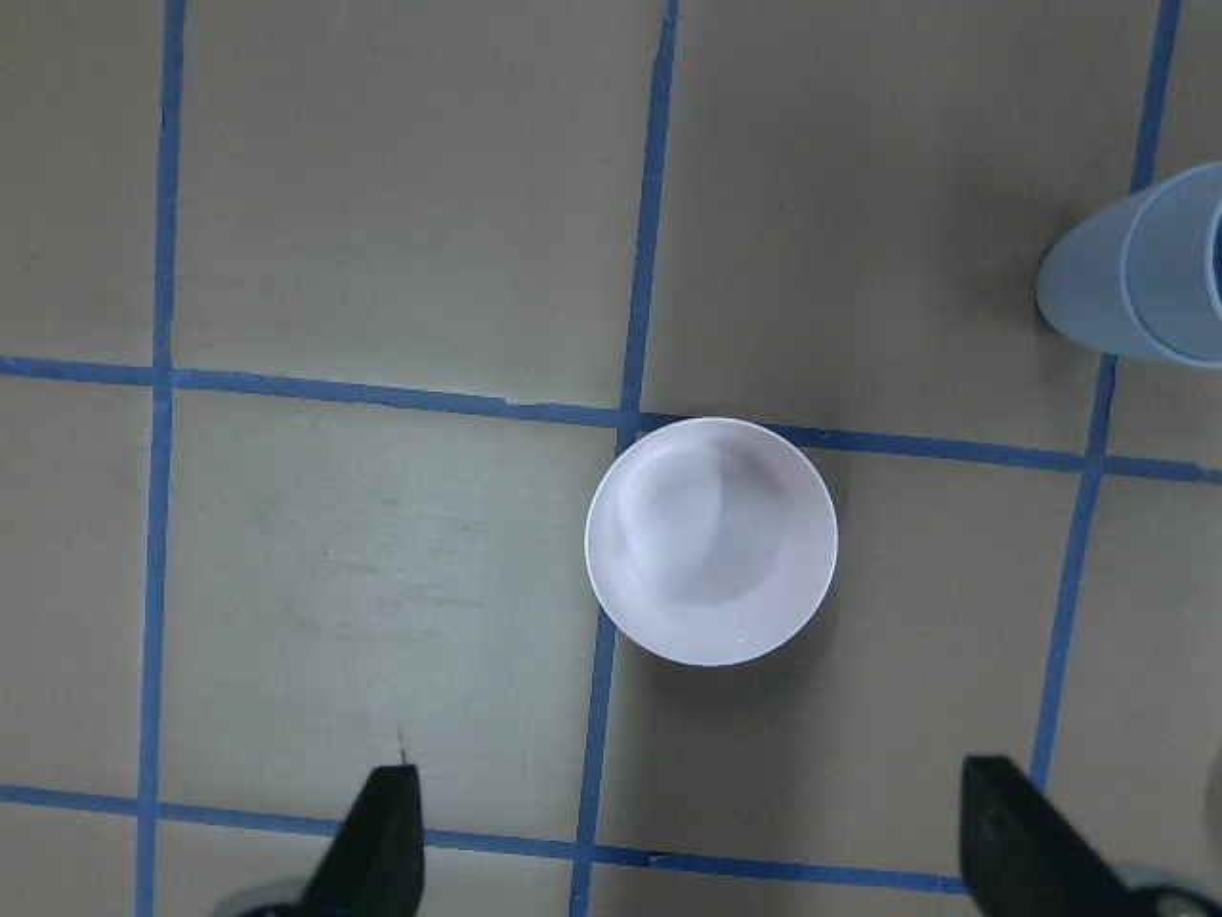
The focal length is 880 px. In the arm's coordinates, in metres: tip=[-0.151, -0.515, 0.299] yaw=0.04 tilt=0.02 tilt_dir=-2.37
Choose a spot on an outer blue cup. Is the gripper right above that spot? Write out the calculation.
Outer blue cup: pixel (1127, 287)
Where the gripper would land: (648, 505)
Error right in the image: about 0.185 m
Error up in the image: about 0.102 m
Image right, in the arm's axes = (cos(yaw), sin(yaw)) = (cos(0.04), sin(0.04)) = (0.999, 0.040)
Image up, in the arm's axes = (-sin(yaw), cos(yaw)) = (-0.040, 0.999)
Move = error right * image right + error up * image up = 0.185 * (0.999, 0.040) + 0.102 * (-0.040, 0.999) = (0.181, 0.109) m
Target = tip + move = (-0.151, -0.515) + (0.181, 0.109) = (0.030, -0.406) m
Distance to move = sqrt(0.181^2 + 0.109^2) = 0.211 m
Lined up (within 0.02 m)? 0.211 >= 0.02, so no
